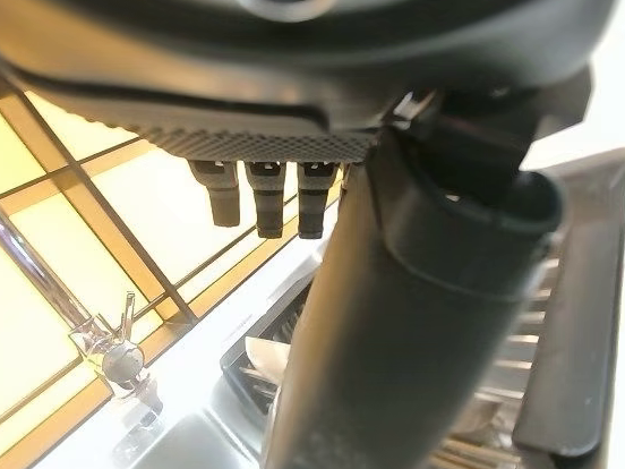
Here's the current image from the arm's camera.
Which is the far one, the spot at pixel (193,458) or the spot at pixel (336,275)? My answer is the spot at pixel (193,458).
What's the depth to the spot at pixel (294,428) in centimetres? 7.5 cm from the camera.
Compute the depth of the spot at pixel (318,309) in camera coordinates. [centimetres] The spot at pixel (318,309) sits about 6.7 cm away.
